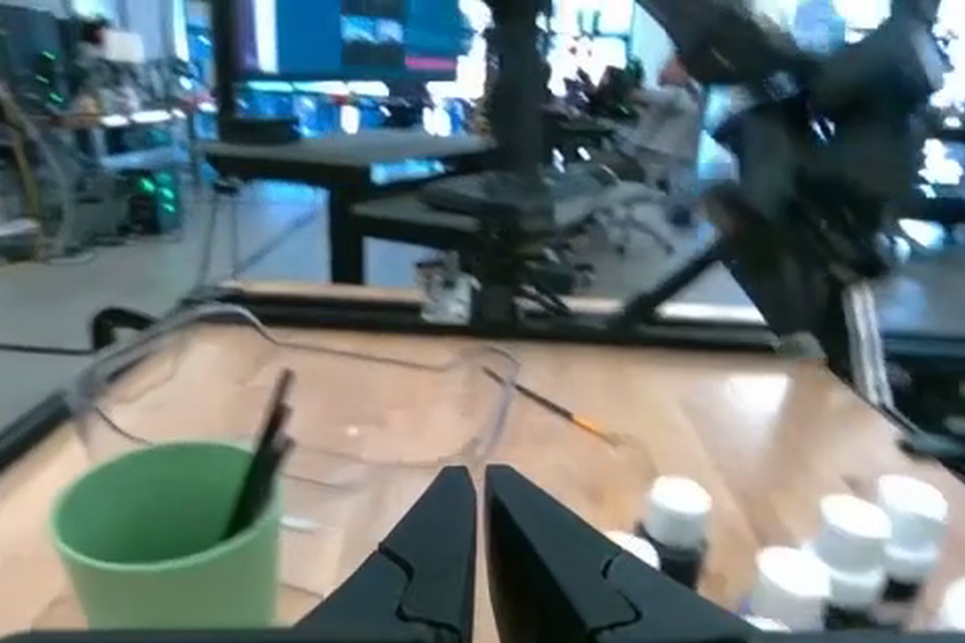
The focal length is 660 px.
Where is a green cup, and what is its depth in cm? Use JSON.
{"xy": [163, 576], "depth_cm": 22.1}
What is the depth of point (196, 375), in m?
0.655
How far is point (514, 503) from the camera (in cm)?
8.8
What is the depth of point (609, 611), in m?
0.061
